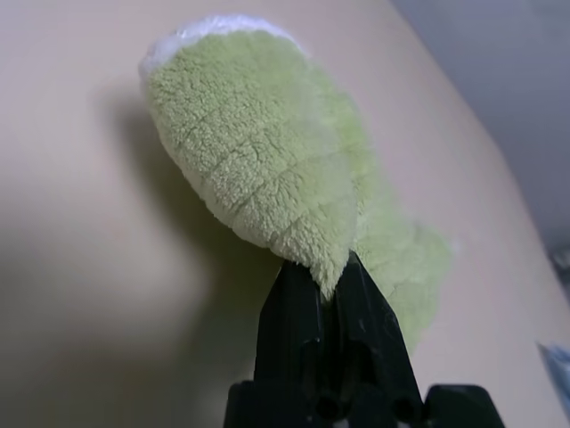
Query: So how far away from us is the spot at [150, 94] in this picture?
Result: 10 cm.
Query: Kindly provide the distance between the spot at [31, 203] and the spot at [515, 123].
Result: 98 cm.
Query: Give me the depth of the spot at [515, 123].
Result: 83 cm.
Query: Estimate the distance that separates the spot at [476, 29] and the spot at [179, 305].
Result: 80 cm.
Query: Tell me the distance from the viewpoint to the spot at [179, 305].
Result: 13 cm.
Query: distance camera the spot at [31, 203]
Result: 11 cm.
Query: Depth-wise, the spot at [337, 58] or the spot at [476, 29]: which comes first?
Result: The spot at [337, 58].
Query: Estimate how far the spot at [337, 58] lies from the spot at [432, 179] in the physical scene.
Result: 19 cm.
